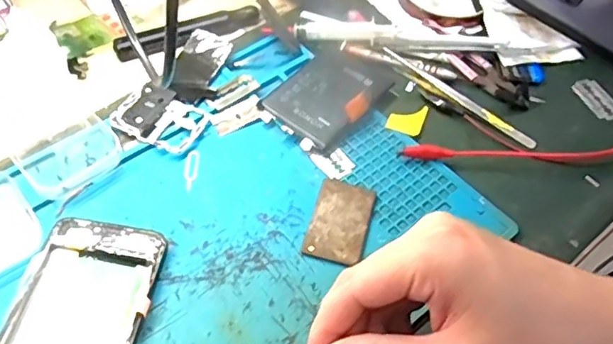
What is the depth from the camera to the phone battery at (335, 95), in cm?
42.5
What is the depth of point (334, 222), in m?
0.36
